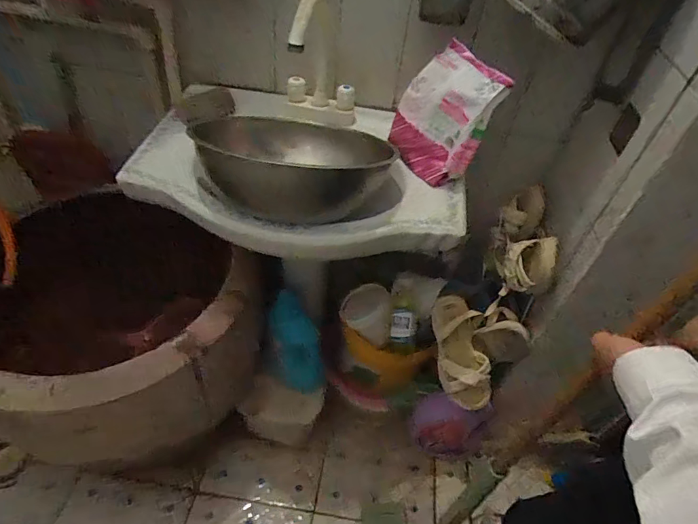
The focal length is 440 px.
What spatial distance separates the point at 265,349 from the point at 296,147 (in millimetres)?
507

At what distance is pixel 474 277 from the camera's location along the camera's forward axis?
1.04 m

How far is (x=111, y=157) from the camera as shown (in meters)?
1.21

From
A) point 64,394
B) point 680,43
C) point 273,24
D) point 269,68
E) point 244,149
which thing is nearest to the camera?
point 680,43

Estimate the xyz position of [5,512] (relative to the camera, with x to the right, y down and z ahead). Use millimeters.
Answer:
(-789, 575, 1015)

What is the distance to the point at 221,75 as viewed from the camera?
108.0 cm

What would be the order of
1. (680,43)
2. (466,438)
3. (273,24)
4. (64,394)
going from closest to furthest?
(680,43) < (64,394) < (273,24) < (466,438)

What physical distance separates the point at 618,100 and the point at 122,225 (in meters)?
1.06

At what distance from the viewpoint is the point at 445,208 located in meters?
0.76

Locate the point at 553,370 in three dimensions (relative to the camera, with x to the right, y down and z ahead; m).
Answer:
(0.443, 0.236, 0.954)

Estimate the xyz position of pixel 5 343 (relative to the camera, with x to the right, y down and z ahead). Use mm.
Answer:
(-822, 196, 1055)

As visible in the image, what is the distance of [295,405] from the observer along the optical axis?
1097mm

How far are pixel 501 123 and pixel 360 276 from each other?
478 millimetres

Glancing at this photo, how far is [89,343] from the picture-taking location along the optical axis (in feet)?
3.81

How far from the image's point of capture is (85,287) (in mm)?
1127

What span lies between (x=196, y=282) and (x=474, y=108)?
89.3 cm

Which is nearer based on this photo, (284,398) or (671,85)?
(671,85)

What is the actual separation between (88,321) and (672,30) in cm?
134.4

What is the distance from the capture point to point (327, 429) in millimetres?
1199

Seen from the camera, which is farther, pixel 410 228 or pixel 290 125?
pixel 290 125

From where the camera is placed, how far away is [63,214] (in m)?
0.99

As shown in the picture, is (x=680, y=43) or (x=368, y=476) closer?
(x=680, y=43)

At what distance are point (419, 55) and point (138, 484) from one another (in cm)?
115.7
